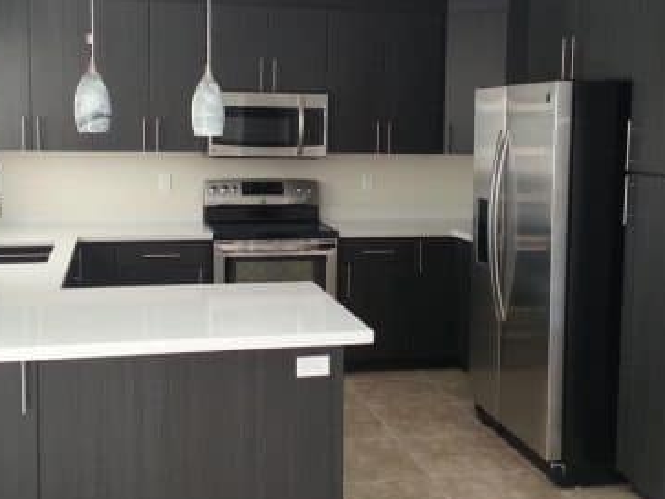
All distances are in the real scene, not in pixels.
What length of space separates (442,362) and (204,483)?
3.03 meters

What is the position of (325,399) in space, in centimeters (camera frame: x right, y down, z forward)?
(-2, 49, 300)

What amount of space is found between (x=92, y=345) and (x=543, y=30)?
279 centimetres

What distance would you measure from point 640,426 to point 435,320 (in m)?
2.06

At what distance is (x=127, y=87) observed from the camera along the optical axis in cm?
532

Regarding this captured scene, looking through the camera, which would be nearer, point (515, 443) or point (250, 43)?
point (515, 443)

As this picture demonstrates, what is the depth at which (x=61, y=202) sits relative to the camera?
5.67 m

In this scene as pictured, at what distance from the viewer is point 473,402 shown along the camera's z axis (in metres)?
5.06

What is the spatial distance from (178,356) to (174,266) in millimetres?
2455

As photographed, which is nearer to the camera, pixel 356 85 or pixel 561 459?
pixel 561 459

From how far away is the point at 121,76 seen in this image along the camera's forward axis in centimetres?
530

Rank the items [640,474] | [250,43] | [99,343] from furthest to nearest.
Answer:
1. [250,43]
2. [640,474]
3. [99,343]

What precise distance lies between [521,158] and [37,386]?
7.48 ft

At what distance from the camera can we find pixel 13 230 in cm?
537

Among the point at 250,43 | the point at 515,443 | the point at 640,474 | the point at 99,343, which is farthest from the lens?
the point at 250,43

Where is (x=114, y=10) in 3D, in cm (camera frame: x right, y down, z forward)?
(-127, -139, 525)

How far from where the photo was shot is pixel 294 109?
5541mm

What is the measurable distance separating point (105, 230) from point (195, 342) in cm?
290

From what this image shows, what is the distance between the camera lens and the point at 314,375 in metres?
2.97

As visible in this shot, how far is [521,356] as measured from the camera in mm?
4148

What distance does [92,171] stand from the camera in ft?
18.7

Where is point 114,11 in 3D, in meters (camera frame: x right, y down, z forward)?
(-1.27, -1.38, 5.25)

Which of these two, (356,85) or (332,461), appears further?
(356,85)
